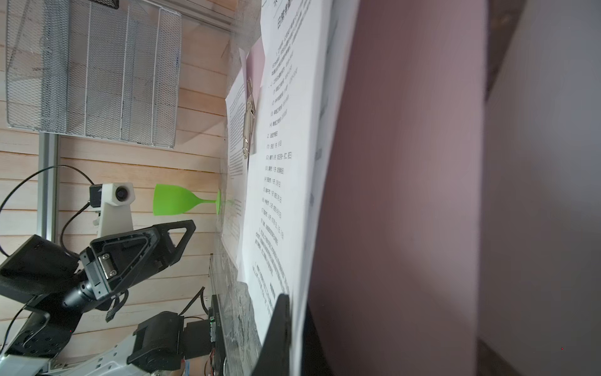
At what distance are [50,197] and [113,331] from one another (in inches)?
16.85

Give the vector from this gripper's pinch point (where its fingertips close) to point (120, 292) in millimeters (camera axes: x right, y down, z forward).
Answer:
(-211, 80, 176)

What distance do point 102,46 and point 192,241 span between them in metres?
0.569

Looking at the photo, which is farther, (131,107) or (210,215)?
(210,215)

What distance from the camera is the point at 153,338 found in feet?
1.281

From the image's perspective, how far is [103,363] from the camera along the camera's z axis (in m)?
0.387

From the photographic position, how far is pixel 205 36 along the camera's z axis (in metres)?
0.677

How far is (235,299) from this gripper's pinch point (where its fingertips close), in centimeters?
27.5

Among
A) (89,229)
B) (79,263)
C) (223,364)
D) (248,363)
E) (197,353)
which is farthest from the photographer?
(89,229)

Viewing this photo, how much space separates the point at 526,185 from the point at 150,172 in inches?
30.81

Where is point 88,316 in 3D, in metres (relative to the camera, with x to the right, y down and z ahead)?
(-0.601, 0.379, 0.639)

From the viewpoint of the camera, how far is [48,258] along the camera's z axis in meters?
0.276

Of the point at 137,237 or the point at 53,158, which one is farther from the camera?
the point at 53,158

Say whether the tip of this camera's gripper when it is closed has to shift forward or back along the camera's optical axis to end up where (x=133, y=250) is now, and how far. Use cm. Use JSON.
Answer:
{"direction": "forward", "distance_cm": 16.8}

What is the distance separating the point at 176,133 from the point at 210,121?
11.2 centimetres

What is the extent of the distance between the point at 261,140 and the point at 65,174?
0.688 m

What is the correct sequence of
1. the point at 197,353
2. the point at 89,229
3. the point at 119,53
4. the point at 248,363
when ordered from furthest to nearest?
the point at 89,229
the point at 119,53
the point at 197,353
the point at 248,363

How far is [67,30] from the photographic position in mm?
522

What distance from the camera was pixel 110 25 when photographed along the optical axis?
0.511 meters

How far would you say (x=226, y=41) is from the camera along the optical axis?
70.4 cm

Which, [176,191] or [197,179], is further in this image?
[197,179]

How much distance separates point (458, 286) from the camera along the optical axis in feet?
0.196

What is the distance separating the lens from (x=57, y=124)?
53.1 cm

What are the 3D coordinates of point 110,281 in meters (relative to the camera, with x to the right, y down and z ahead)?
(-0.204, 0.106, 0.245)

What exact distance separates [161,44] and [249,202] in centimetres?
54.2

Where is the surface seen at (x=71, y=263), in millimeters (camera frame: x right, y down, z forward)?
(-301, 104, 294)

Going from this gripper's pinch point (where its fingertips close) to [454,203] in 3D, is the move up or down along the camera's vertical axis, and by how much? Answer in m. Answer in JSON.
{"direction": "up", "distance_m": 0.046}
